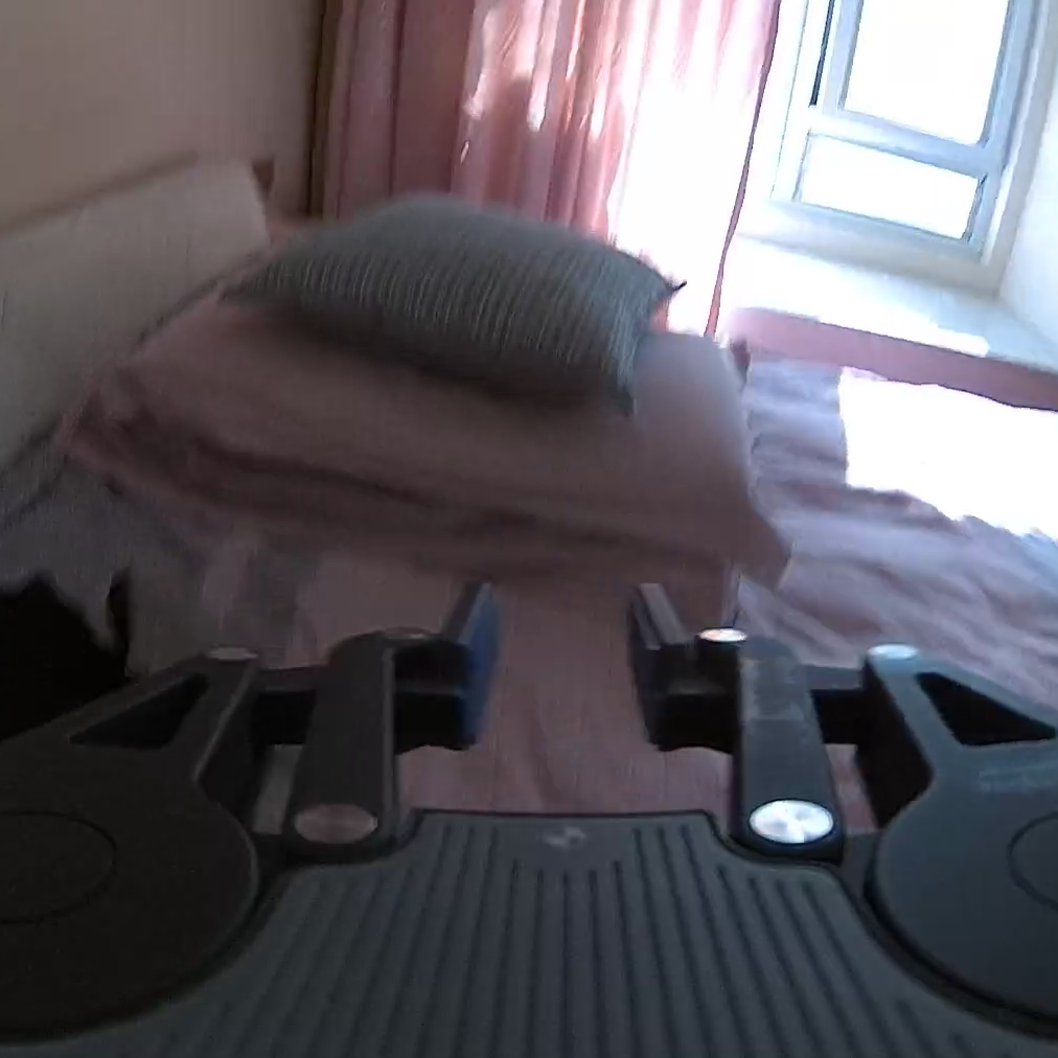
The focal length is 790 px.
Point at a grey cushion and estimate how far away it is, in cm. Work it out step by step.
Pixel: (450, 286)
Endpoints: (292, 241), (642, 341)
Apparent size = sqrt((642 - 292)^2 + (341 - 241)^2) = 364 px
Actual size: about 36.8 cm
Depth = focal length * actual size / apparent size = 790 * 36.8 / 364 = 79.9 cm
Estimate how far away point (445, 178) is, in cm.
165.2
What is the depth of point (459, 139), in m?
1.580
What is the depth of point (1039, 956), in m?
0.040
